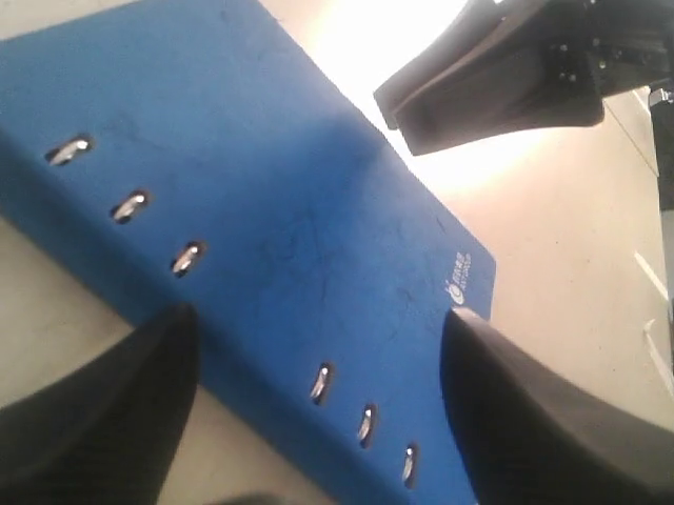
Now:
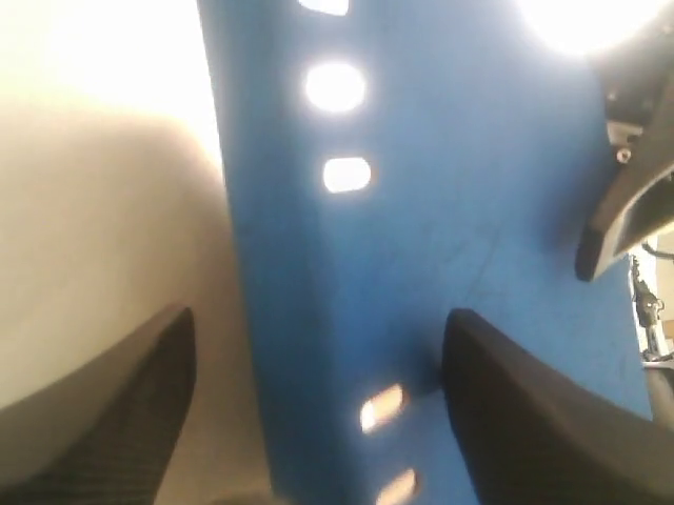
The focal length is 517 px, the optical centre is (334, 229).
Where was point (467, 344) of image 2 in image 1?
on the gripper
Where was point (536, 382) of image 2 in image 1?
on the gripper
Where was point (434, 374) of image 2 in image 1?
moved
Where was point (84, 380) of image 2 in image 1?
on the gripper
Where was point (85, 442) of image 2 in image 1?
on the gripper
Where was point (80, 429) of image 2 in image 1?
on the gripper
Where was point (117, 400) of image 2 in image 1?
on the gripper
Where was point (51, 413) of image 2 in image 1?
on the gripper
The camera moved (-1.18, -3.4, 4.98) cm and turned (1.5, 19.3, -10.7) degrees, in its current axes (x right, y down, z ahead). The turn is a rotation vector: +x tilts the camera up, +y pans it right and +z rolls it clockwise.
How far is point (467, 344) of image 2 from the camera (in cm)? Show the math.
Same point in image 1: it moves with the camera, so can't triangulate
Depth ≈ 10.6 cm
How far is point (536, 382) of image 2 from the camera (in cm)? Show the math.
Same point in image 1: it moves with the camera, so can't triangulate
Depth ≈ 8.5 cm
